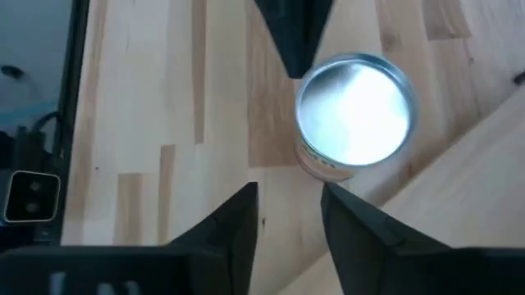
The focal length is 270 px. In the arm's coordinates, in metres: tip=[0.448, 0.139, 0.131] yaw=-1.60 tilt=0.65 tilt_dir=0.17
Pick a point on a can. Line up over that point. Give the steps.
Can: at (353, 111)
Where the gripper would land: (298, 210)
Error right in the image: about 0.035 m
Error up in the image: about 0.048 m
Image right, in the arm's axes = (cos(yaw), sin(yaw)) = (cos(-1.60), sin(-1.60)) = (-0.029, -1.000)
Image up, in the arm's axes = (-sin(yaw), cos(yaw)) = (1.000, -0.029)
Move = error right * image right + error up * image up = 0.035 * (-0.029, -1.000) + 0.048 * (1.000, -0.029) = (0.047, -0.036) m
Target = tip + move = (0.448, 0.139) + (0.047, -0.036) = (0.495, 0.103) m
Length of the move = sqrt(0.047^2 + (-0.036)^2) = 0.059 m
Lined up before moving (within 0.02 m)? 0.059 >= 0.02, so no
